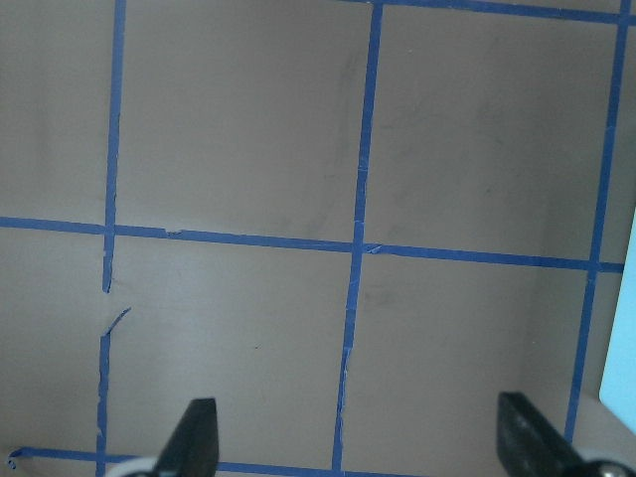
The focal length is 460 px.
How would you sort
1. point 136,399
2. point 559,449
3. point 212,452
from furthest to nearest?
point 136,399 → point 212,452 → point 559,449

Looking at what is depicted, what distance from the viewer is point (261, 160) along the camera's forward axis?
1.486 feet

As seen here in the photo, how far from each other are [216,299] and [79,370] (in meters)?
0.160

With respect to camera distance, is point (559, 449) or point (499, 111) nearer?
point (559, 449)

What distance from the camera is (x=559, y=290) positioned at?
0.468m

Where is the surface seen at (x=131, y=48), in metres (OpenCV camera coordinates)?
(-0.180, -0.182, 0.442)

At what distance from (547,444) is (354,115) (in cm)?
37.7

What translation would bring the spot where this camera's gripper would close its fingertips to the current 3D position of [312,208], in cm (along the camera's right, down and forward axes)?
(-1.9, -8.8, 29.8)

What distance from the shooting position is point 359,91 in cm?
44.7

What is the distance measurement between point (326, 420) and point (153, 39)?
417 mm

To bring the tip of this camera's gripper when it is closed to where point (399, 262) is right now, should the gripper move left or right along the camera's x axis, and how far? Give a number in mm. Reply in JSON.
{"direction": "right", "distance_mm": 68}

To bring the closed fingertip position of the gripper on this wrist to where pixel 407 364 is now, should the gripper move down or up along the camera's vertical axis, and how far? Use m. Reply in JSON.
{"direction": "down", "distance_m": 0.072}

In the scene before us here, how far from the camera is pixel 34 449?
48.2 centimetres

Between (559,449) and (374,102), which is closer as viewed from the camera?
(559,449)

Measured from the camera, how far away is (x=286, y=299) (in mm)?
467

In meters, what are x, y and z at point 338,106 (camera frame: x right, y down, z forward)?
(0.018, -0.128, 0.448)

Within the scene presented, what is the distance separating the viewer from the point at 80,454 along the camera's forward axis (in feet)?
1.585

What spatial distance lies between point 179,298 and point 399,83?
304 mm

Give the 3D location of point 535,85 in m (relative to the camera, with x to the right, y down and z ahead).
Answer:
(0.208, -0.148, 0.447)

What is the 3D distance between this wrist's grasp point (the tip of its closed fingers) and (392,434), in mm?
361

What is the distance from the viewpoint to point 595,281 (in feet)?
1.533

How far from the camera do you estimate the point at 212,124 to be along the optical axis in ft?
1.474

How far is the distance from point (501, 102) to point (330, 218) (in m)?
0.200

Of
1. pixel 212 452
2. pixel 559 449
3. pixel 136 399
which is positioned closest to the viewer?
pixel 559 449

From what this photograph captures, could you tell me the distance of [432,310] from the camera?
0.469 m

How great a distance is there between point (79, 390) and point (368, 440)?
30.4 cm
